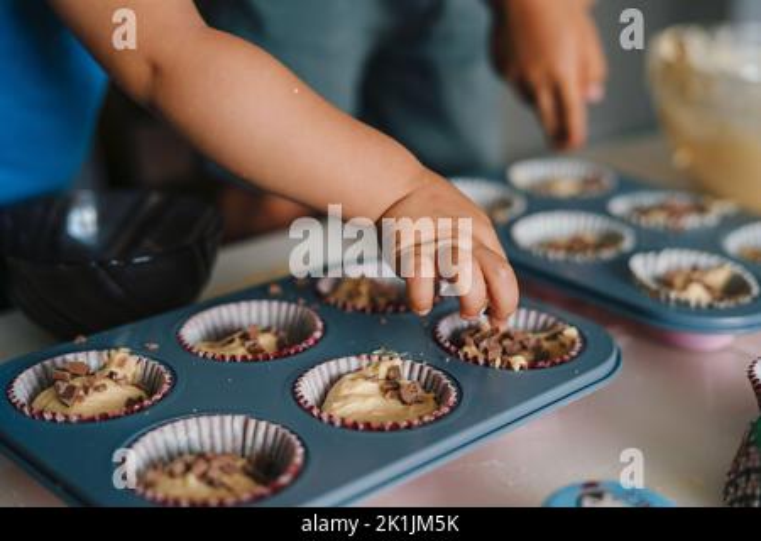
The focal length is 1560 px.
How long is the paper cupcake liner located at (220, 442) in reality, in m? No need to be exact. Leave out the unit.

0.07

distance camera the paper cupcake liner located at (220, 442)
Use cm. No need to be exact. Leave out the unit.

62

